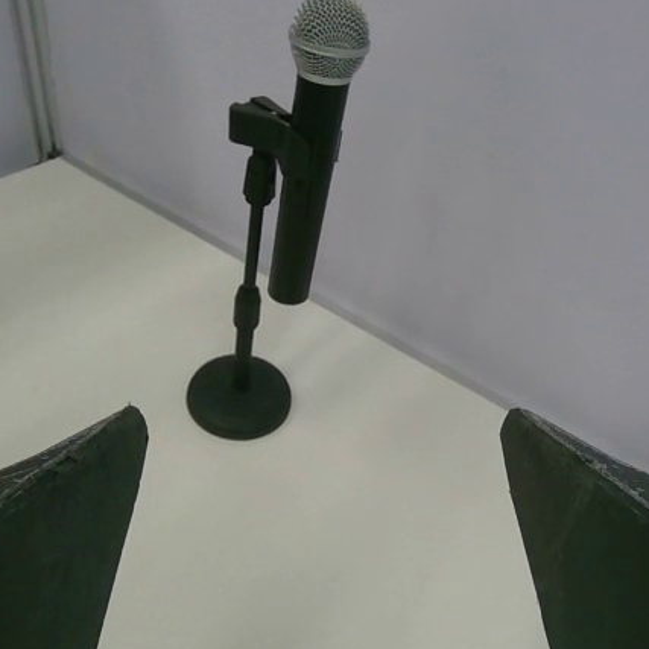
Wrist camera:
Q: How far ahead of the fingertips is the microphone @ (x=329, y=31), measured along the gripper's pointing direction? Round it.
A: 29 cm
